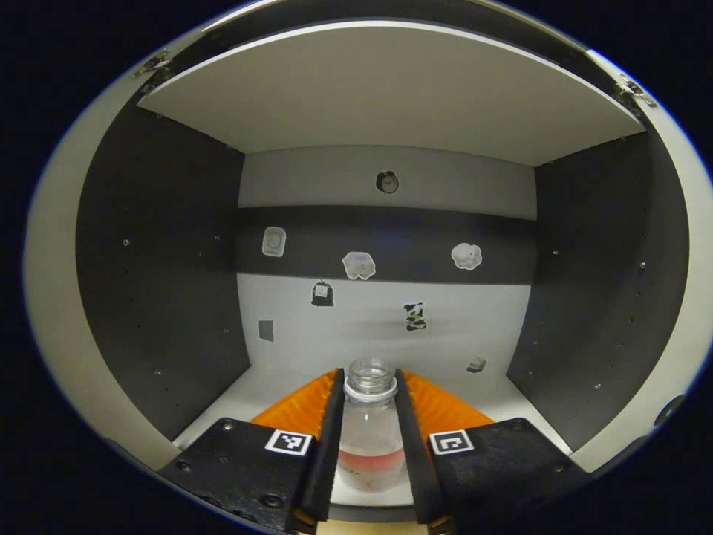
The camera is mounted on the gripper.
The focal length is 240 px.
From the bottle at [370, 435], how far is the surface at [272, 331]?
It's about 28 centimeters.
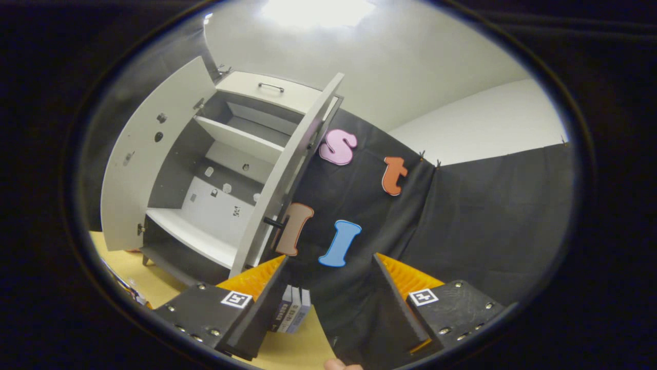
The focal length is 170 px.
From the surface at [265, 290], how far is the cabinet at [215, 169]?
It's about 72 centimeters.
